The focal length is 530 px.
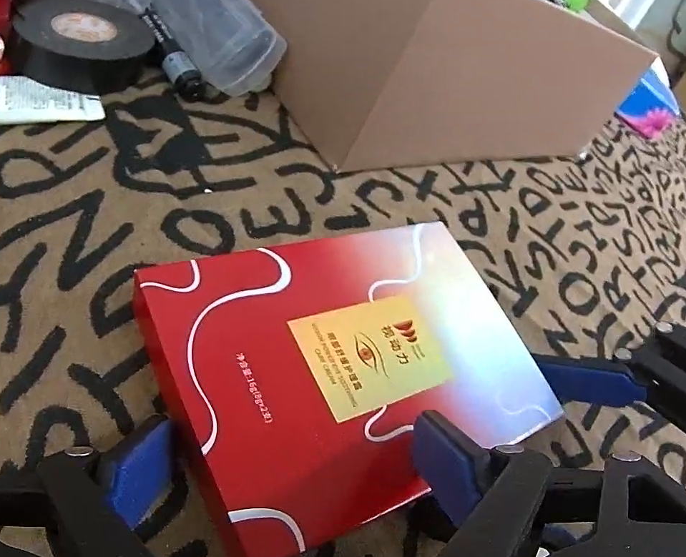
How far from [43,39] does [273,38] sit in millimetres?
114

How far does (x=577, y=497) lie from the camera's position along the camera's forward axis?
0.277ft

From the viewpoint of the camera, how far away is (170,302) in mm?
150

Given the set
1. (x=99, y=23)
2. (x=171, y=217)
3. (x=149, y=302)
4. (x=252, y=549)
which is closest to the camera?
(x=252, y=549)

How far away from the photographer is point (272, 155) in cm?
24.9

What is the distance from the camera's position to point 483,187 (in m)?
0.308

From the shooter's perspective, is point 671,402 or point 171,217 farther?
point 171,217

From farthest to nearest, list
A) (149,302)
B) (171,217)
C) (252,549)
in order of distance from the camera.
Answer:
(171,217)
(149,302)
(252,549)

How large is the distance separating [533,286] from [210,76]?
0.641 ft

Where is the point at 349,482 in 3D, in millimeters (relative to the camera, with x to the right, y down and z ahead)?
(2, 55, 137)

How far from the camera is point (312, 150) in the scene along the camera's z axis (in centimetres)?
26.3

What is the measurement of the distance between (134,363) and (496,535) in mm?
129

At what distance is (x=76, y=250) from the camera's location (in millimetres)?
178

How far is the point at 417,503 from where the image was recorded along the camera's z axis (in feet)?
0.538

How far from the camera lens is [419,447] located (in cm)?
13.5

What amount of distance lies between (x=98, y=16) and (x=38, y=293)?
171 mm

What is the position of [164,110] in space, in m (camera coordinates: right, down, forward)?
(-0.085, -0.083, 0.241)

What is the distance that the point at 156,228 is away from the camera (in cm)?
19.6

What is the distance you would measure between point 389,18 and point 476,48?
4.6cm

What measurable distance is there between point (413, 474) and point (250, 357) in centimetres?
5.7

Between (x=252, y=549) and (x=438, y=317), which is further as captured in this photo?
(x=438, y=317)

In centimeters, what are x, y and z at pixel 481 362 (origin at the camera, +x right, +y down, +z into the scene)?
(4.7, 2.8, 17.7)

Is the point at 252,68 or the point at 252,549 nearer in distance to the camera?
the point at 252,549
